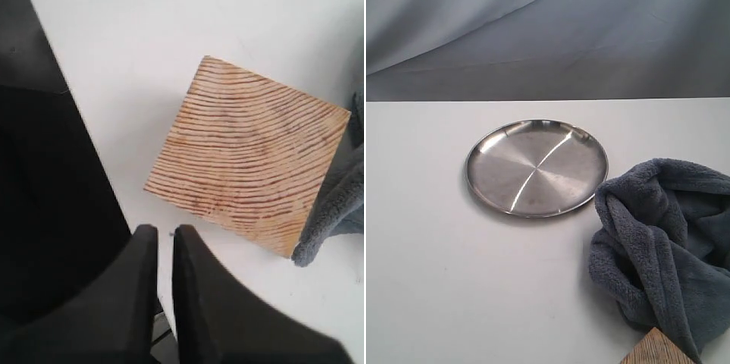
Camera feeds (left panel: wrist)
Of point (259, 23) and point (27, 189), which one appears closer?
point (259, 23)

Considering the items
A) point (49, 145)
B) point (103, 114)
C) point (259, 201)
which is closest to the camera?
point (259, 201)

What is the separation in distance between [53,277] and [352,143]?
0.311 meters

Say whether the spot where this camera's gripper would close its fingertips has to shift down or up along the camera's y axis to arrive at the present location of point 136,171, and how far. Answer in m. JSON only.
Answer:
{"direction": "up", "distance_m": 0.036}

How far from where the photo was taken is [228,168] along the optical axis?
0.612ft

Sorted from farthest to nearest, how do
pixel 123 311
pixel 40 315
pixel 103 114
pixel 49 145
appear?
pixel 49 145, pixel 40 315, pixel 103 114, pixel 123 311

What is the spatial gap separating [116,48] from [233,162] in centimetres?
15.1

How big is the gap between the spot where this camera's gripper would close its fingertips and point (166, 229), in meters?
0.147

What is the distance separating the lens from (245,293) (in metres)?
0.079

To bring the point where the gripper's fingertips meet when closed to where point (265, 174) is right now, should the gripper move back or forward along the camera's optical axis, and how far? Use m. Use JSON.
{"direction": "forward", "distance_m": 0.064}

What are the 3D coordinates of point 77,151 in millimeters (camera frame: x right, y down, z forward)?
(-134, -38, 471)

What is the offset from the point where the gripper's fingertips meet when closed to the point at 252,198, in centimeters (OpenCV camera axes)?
(3.9, -2.1, 6.4)

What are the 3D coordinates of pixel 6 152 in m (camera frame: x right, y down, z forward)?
(-0.206, -0.034, 0.430)

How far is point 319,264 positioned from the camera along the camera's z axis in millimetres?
263

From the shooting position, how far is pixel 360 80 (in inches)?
10.69

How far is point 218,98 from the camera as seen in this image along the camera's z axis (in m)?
0.190

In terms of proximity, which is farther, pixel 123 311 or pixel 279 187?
pixel 279 187

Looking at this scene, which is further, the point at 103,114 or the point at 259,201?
the point at 103,114

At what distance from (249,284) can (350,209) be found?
88 mm

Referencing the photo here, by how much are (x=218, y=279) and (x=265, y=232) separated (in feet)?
0.347

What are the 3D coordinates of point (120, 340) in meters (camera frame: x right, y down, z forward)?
(-0.009, 0.023, 0.055)

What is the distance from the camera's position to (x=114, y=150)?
274mm

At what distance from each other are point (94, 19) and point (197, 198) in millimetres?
180

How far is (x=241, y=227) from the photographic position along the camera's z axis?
185 millimetres

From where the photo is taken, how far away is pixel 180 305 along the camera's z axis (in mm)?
94

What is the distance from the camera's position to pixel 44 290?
38.4 cm

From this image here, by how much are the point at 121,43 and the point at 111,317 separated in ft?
0.831
